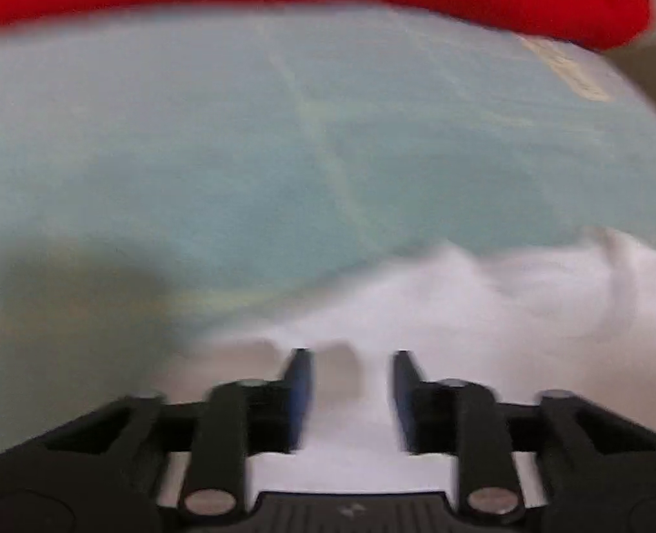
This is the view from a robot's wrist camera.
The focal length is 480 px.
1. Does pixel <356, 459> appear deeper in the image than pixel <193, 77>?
No
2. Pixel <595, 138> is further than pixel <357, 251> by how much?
16.9 cm
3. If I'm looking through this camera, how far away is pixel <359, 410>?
18.3 cm
